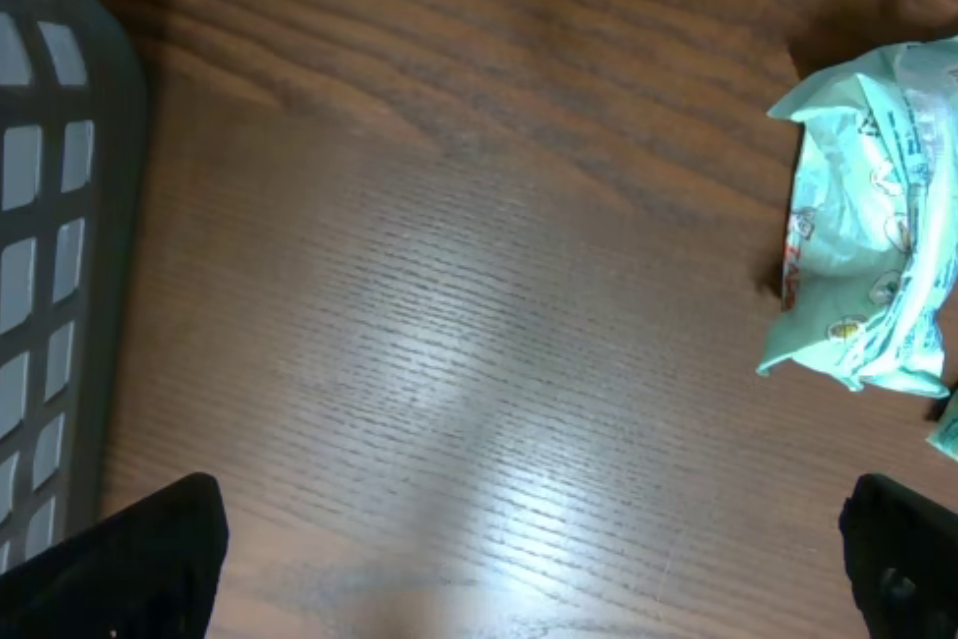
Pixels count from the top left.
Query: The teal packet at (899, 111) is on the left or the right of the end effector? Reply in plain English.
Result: The teal packet at (899, 111)? right.
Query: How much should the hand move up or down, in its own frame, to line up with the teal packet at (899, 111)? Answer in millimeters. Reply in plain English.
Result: The gripper should go 37 millimetres up.
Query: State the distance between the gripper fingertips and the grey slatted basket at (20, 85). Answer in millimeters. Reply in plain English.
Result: It's 166 millimetres.
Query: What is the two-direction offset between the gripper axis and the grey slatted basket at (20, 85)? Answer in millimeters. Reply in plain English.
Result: You'd move 128 millimetres left and 48 millimetres up.
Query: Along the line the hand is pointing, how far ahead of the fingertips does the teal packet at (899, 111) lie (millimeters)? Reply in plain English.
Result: 115 millimetres forward.
